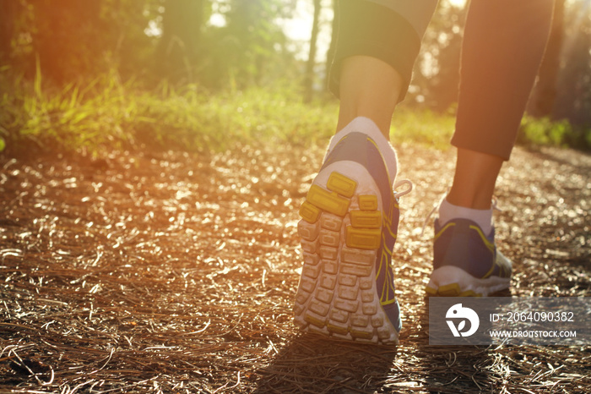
What's farther from the viewpoint: the second running shoe at 466,261 or the running shoe at 349,247? -> second running shoe
Check whether the width of the second running shoe at 466,261 is under 0.043m. Return a boolean. -> false
Does the running shoe at 349,247 fit in 0.12m of space side to side? Return a boolean. -> true
